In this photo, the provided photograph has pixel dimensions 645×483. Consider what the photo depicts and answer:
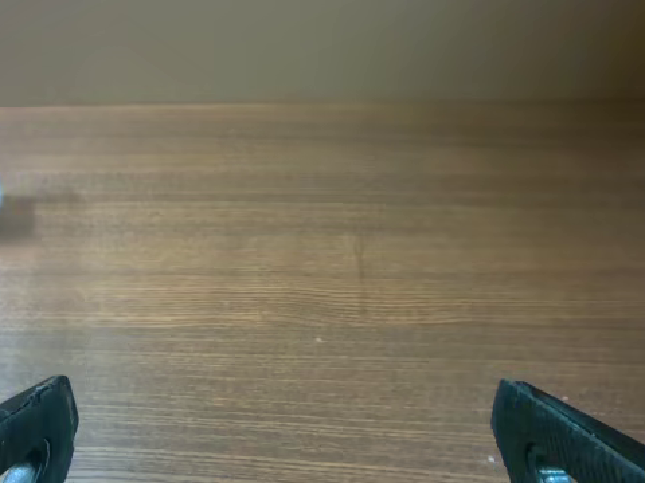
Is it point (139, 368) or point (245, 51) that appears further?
point (245, 51)

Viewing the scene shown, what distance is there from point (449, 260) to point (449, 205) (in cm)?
7.8

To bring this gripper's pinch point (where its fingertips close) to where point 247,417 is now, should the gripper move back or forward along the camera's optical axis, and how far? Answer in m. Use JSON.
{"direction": "forward", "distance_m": 0.155}

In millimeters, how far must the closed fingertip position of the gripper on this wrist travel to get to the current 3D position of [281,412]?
173

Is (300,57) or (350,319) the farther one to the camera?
(300,57)

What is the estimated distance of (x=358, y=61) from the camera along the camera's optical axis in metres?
0.568

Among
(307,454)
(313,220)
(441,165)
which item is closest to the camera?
(307,454)

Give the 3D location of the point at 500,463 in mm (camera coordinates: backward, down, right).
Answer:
(-239, 120, 95)

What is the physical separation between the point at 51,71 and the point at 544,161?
0.614 m

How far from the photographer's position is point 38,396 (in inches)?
3.06

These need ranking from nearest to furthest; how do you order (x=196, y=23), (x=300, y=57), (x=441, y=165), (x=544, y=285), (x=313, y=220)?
(x=544, y=285), (x=313, y=220), (x=441, y=165), (x=196, y=23), (x=300, y=57)

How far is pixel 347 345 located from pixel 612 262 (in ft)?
0.781

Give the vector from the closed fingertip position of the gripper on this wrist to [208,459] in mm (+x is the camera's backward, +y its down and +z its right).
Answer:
(-136, 83, -55)

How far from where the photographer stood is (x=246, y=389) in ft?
0.864

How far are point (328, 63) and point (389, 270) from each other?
33.8 cm

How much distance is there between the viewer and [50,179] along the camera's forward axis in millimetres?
431

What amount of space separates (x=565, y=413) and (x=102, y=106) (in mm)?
631

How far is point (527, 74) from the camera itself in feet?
1.957

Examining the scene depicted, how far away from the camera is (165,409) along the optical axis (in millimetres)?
251

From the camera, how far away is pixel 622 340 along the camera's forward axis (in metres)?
0.307

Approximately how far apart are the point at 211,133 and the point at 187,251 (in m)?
0.214

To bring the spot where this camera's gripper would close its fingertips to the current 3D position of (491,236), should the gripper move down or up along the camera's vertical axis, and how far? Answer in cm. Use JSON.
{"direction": "up", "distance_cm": 3.9}

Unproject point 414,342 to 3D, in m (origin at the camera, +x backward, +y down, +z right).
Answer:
(-0.297, 0.068, 0.061)

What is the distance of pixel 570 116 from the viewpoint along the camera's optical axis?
586 millimetres

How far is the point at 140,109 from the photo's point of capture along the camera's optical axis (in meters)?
0.566

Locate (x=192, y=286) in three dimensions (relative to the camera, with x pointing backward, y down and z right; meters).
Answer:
(-0.327, 0.034, -0.099)

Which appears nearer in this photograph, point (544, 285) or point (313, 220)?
point (544, 285)
